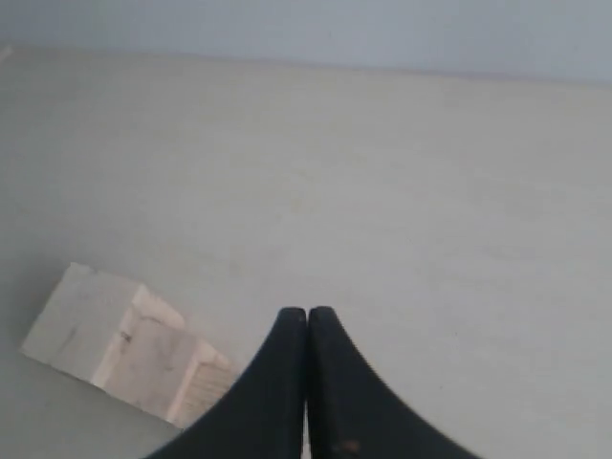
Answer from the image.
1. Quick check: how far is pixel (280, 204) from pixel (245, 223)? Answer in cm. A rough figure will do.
4
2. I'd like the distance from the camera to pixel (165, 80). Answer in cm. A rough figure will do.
64
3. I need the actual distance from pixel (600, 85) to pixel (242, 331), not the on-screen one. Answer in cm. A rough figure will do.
42
